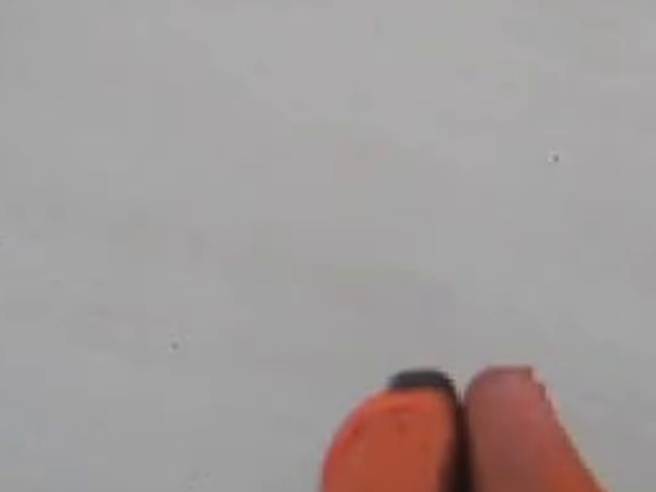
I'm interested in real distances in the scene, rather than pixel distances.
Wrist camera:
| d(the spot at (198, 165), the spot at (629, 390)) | 16.8 centimeters. |
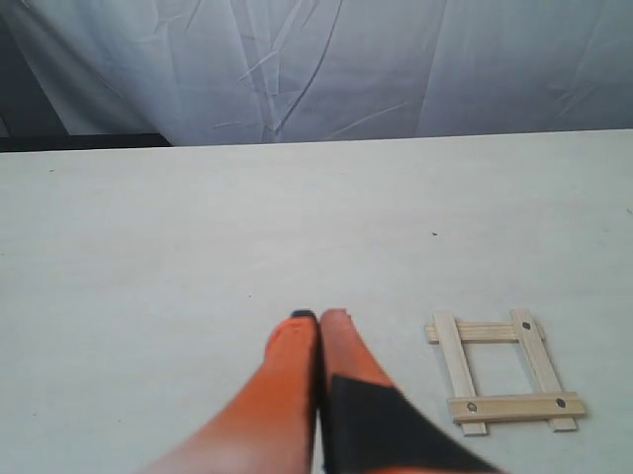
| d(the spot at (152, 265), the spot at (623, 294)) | 48.6 centimeters. |
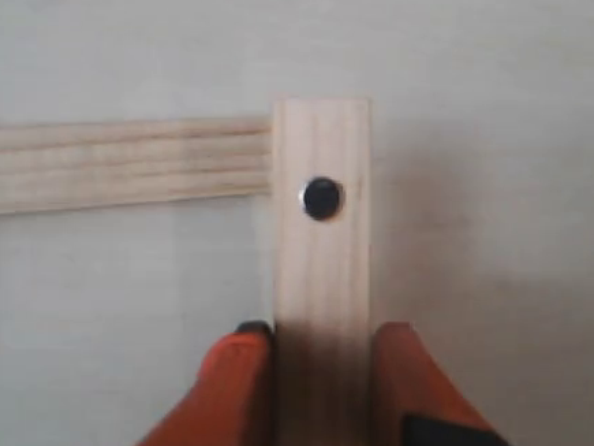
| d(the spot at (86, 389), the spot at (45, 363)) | 1.0 centimeters. |
